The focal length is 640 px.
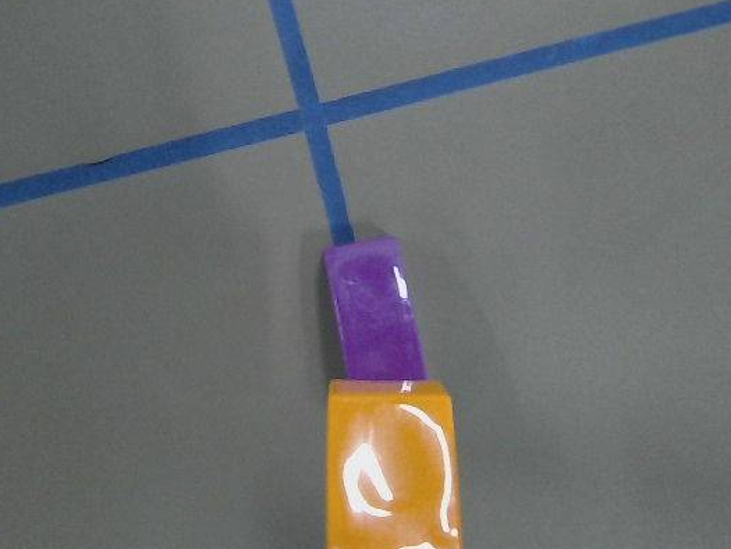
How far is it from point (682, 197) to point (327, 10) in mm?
179

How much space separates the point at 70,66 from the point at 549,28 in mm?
211

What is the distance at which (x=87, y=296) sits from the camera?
0.926ft

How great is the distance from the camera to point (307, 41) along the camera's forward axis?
0.278 m

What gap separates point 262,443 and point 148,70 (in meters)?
0.174

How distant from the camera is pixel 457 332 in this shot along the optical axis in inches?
11.57

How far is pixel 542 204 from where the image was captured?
291mm

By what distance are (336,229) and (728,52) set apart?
0.631ft

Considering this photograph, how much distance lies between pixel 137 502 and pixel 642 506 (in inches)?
9.14

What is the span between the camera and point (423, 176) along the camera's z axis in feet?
0.940

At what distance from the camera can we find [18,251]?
0.278 m

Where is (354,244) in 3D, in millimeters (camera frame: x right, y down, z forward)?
(-5, -12, 266)

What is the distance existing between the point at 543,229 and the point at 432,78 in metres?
0.084

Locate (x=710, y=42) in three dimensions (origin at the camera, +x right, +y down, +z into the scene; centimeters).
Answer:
(15.4, -10.3, 28.8)

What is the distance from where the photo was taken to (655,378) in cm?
30.1

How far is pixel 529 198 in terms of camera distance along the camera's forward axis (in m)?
0.290

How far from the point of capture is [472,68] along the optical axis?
28.4 cm

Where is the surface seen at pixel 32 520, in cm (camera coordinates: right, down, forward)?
(-15.1, 11.1, 29.0)
